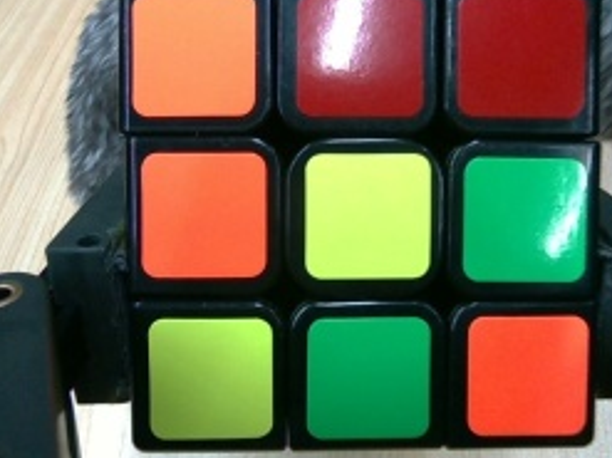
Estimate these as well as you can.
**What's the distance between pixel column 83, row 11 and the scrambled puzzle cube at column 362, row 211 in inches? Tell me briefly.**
Close to 12.9 in.

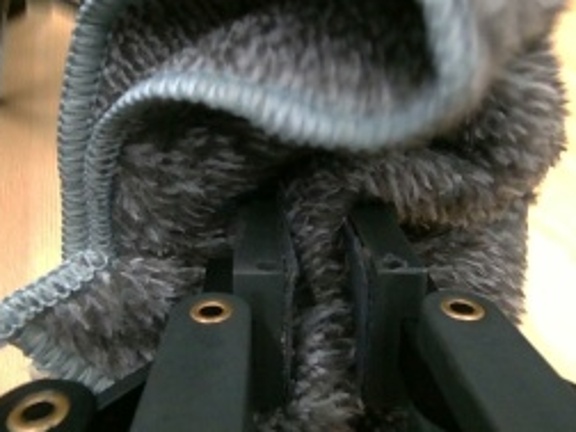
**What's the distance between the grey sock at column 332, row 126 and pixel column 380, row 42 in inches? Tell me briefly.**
Close to 0.6 in.

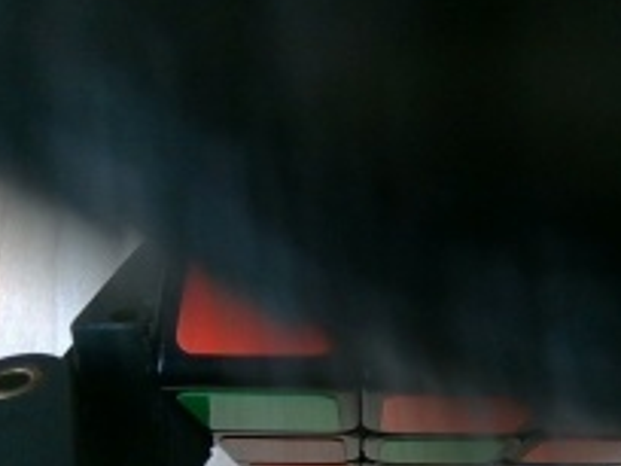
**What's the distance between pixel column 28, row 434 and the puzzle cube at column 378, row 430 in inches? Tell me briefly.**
Close to 1.5 in.

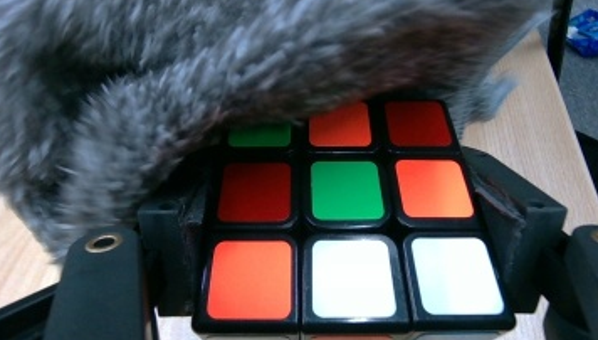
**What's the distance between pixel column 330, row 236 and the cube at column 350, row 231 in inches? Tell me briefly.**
Close to 0.2 in.

